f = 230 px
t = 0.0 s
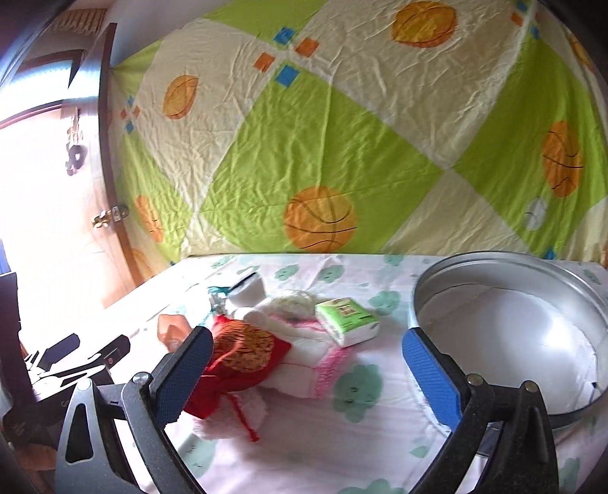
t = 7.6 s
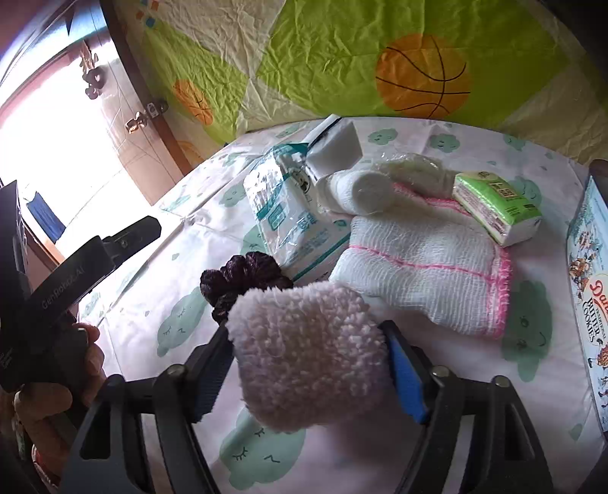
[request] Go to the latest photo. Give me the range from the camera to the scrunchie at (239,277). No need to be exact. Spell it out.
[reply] one hundred forty-six millimetres
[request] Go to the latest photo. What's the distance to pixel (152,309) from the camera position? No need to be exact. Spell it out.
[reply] one hundred ninety-five millimetres
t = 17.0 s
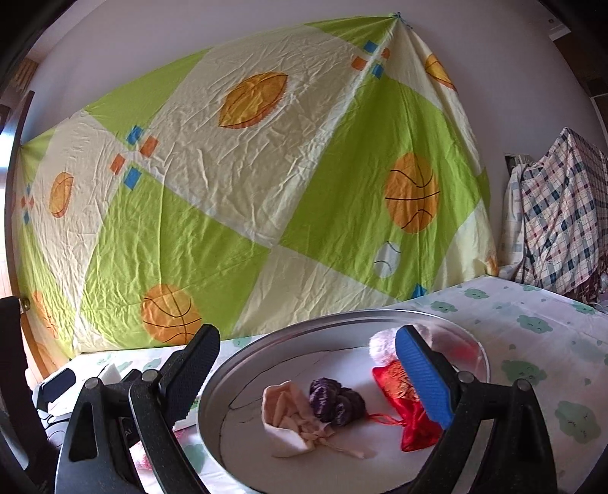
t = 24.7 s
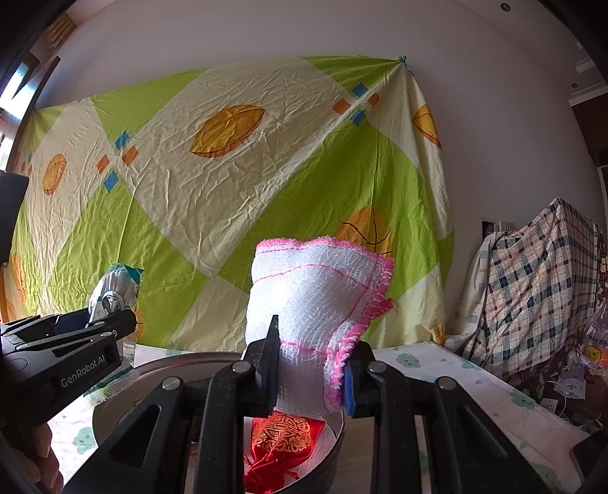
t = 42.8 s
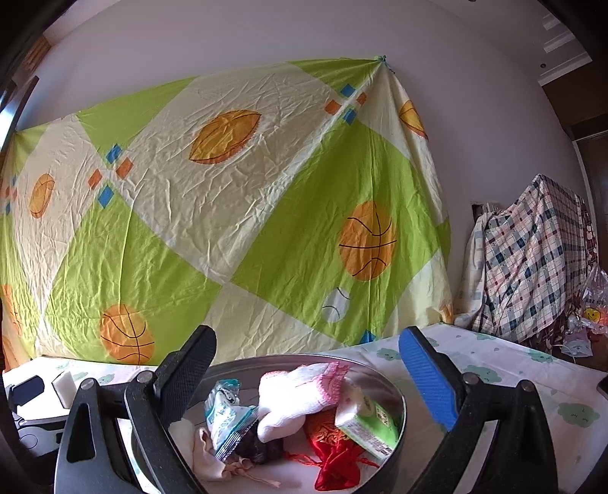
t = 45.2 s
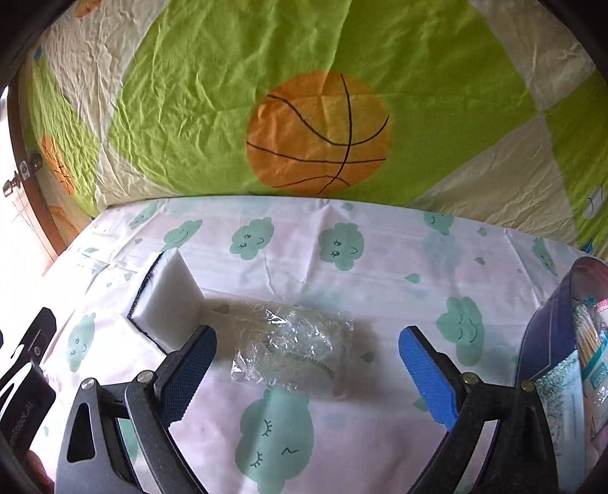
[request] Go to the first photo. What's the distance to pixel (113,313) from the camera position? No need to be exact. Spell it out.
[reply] three hundred eighty-four millimetres
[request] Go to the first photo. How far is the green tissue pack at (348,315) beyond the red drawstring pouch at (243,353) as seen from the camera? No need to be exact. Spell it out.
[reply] eighty millimetres
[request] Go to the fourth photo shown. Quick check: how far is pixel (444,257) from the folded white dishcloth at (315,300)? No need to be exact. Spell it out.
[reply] four hundred sixty-four millimetres
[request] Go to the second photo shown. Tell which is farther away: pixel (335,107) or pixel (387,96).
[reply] pixel (335,107)
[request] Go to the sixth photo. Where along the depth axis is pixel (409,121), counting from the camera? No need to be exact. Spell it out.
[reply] one hundred seventy-four millimetres
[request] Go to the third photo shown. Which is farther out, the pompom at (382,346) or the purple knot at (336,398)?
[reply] the pompom
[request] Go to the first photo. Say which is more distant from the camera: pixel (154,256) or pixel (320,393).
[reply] pixel (154,256)
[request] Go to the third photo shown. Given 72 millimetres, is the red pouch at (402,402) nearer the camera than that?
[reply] no
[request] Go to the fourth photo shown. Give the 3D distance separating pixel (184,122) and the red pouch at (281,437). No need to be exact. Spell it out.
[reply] five hundred fifty-nine millimetres
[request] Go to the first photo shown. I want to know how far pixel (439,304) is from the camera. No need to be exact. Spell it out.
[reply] two hundred sixty-two millimetres
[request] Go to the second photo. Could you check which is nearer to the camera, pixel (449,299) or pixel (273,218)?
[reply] pixel (449,299)
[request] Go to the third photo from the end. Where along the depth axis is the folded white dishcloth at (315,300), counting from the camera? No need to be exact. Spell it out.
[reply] one hundred eight millimetres
